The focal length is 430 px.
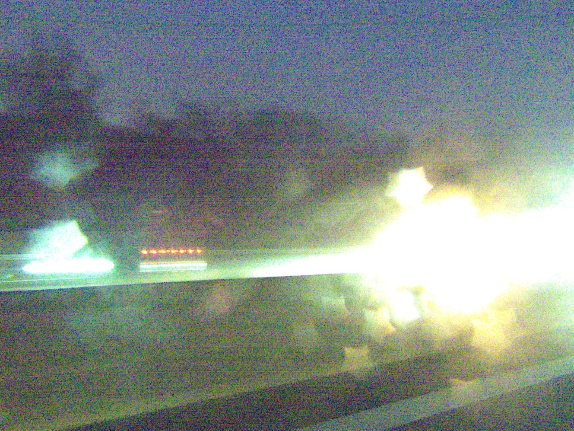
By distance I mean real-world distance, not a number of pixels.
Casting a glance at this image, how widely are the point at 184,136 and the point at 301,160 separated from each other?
1469cm

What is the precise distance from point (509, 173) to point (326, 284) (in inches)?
1701

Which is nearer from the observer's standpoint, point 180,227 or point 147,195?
point 180,227

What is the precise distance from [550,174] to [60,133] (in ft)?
132

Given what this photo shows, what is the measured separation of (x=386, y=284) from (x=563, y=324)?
355 centimetres

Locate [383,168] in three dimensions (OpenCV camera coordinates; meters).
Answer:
(13.05, -6.12, 59.05)

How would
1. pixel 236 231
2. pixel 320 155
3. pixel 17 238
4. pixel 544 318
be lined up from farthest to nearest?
pixel 320 155
pixel 236 231
pixel 17 238
pixel 544 318

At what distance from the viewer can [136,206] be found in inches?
1210

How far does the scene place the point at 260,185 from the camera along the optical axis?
42.7 m

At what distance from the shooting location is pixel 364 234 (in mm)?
45489

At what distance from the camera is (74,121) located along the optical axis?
124 ft

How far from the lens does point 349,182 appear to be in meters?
50.4

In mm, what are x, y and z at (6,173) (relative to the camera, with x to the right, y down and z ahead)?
(-17872, -2556, 26077)

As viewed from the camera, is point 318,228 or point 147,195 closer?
point 147,195

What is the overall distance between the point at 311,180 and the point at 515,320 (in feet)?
141

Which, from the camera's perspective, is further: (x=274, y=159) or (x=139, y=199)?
(x=274, y=159)

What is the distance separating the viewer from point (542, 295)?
680 cm

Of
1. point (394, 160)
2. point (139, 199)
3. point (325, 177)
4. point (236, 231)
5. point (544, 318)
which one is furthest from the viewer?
point (394, 160)

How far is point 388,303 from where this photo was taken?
5002mm

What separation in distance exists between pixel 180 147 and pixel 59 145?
15.8 m

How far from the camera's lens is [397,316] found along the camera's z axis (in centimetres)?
505

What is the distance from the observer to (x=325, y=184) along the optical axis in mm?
48965

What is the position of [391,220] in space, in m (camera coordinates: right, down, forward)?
(11.82, 0.53, 48.94)
